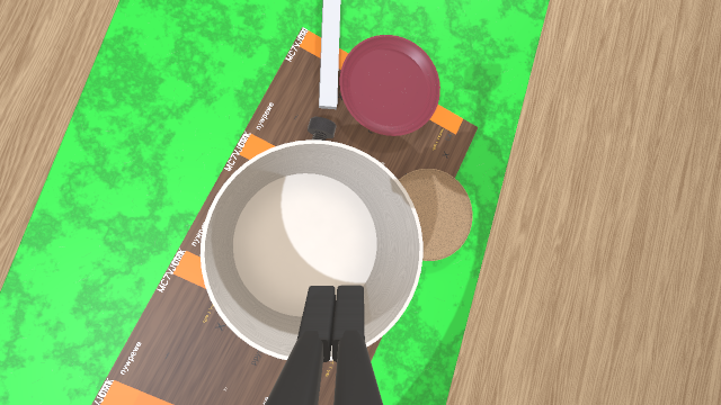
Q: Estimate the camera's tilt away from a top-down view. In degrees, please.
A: 12
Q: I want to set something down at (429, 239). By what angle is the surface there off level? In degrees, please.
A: 0
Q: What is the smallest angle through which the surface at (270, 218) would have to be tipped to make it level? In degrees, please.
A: 0
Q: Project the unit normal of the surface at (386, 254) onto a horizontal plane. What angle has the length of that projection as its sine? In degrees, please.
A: 88
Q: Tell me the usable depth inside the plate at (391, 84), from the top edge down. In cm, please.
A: 1.0
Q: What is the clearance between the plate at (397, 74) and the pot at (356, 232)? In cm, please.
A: 8.3
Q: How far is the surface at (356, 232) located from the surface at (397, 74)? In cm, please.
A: 24.7
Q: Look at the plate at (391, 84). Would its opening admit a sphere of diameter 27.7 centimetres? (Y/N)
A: N.
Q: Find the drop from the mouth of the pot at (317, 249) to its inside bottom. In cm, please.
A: 17.6
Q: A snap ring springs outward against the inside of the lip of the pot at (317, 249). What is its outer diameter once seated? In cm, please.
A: 20.9
